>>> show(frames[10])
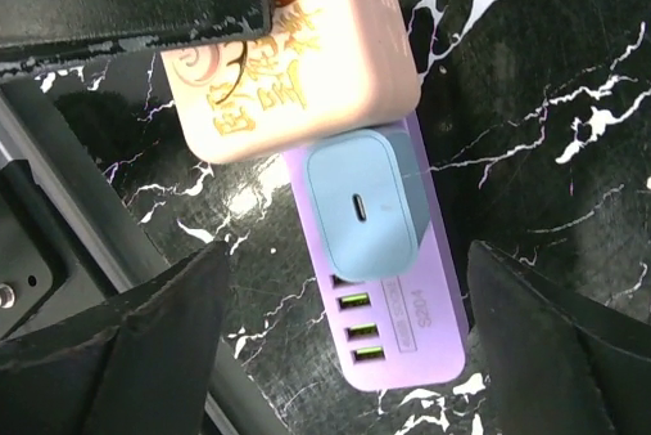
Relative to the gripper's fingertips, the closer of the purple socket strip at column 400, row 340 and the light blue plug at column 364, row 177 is the light blue plug.
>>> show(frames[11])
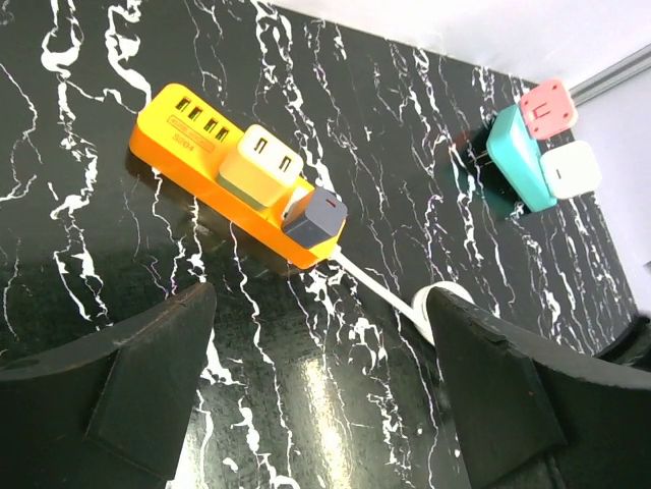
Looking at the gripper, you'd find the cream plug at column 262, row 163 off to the left in this shot.
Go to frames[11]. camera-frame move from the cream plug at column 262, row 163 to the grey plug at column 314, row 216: 3.0 centimeters right, 2.9 centimeters down and 2.4 centimeters forward
